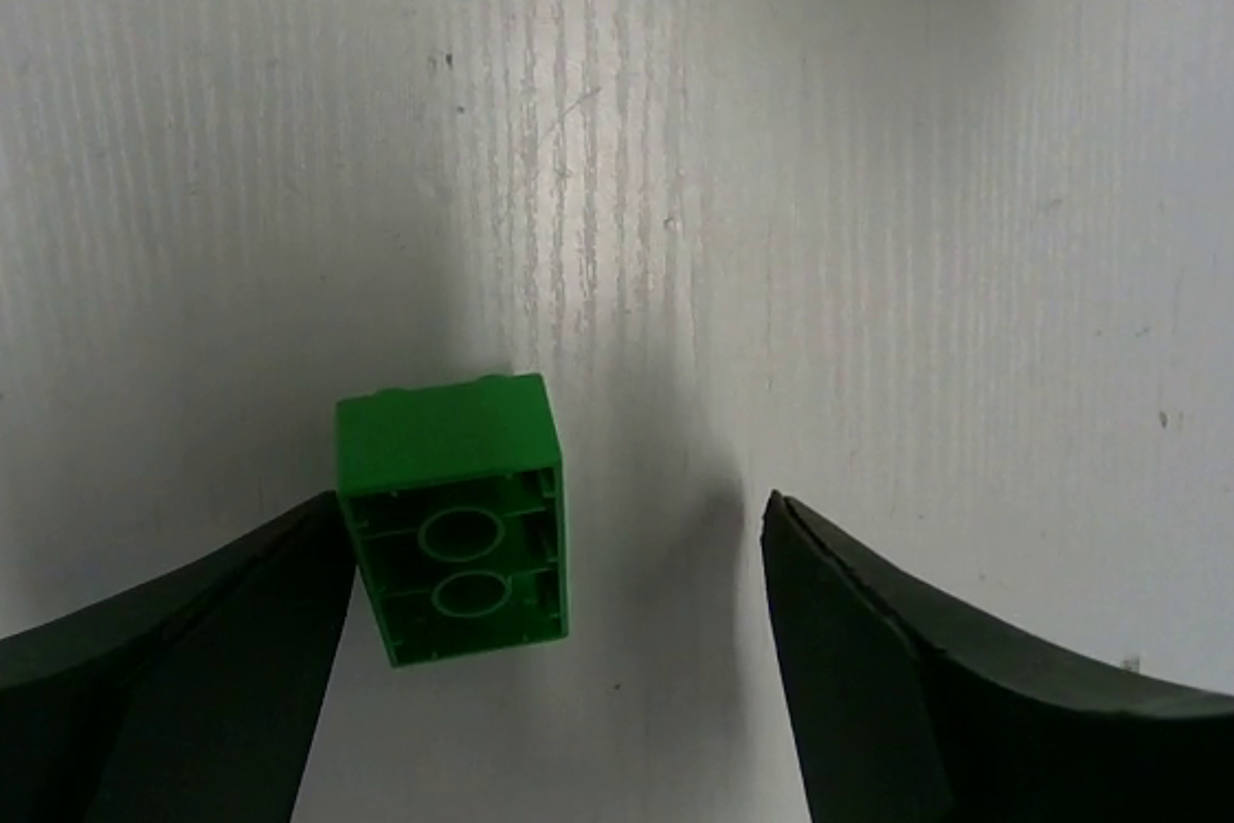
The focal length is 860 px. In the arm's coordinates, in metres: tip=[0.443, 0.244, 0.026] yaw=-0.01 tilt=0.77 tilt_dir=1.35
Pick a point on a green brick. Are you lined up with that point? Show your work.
Green brick: at (449, 470)
Going straight down, the gripper lands at: (557, 514)
Gap right in the picture ≈ -0.020 m
Gap up in the picture ≈ 0.013 m
Picture right, in the arm's axes = (cos(yaw), sin(yaw)) = (cos(-0.01), sin(-0.01)) = (1.000, -0.010)
Picture up, in the arm's axes = (-sin(yaw), cos(yaw)) = (0.010, 1.000)
Move = gap right × picture right + gap up × picture up = -0.020 × (1.000, -0.010) + 0.013 × (0.010, 1.000) = (-0.020, 0.013) m
Target = tip + move = (0.443, 0.244) + (-0.020, 0.013) = (0.423, 0.257) m
Length of the move = √((-0.020)² + 0.013²) = 0.024 m
Lined up (within 0.02 m)? 0.024 ≥ 0.02, so no
